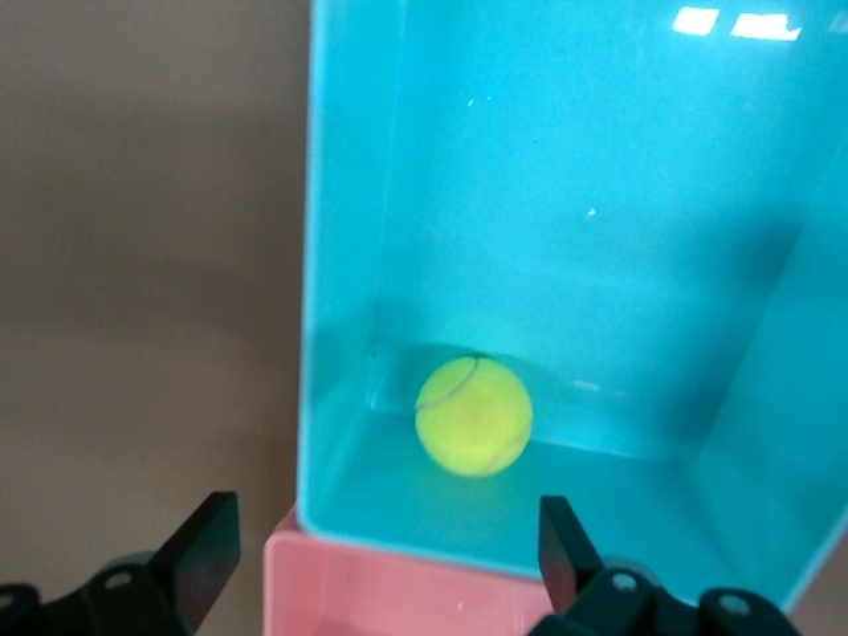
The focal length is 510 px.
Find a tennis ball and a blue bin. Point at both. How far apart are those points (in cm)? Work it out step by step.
Tennis ball: pixel (472, 404), depth ≈ 27.1 cm
Blue bin: pixel (590, 195), depth ≈ 26.8 cm
Difference across the image ≈ 12.6 cm
Depth difference = 27.1 - 26.8 = 0.3 cm
Total distance = √(difference across the image² + depth difference²) = √(12.6² + 0.3²) = 12.6 cm
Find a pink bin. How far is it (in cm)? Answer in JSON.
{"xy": [433, 603], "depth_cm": 41.5}
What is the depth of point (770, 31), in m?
0.229
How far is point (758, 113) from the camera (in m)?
0.243
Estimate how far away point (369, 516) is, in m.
0.270
